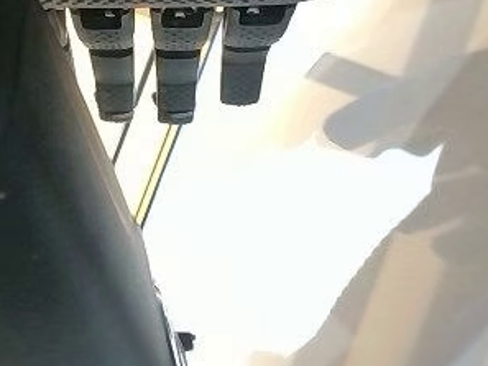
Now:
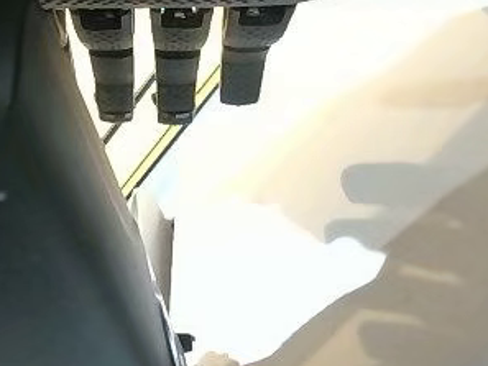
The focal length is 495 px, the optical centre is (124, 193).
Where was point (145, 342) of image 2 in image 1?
on the gripper
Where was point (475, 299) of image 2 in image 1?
[307, 365]
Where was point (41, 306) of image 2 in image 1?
on the gripper
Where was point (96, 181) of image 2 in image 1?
on the gripper
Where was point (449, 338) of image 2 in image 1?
out of view
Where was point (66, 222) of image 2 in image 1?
on the gripper
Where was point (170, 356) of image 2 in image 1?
on the gripper
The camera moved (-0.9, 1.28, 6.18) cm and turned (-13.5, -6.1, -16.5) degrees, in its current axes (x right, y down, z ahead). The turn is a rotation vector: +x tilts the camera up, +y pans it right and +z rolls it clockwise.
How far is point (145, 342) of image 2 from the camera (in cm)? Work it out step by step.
Match in image 1: it moves with the camera, so can't triangulate
Depth ≈ 8.0 cm
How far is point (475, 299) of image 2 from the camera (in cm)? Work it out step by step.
Match in image 1: (307, 365)
Lens distortion: small
With the camera's turn undone = (307, 365) rotated by (13.5, 6.1, 16.5) degrees = (315, 298)
Parallax in x = 315 − 475 = -160 px
Pixels from centre = 315 − 124 = 191 px
Depth = (focal length × move right − pixels from centre × move ahead) ÷ parallax = (495 × (-0.9) − 191 × 6.18) ÷ (-160) = (-445.5 − 1180.38) ÷ (-160) = -1625.88 ÷ (-160) = 10.2 cm
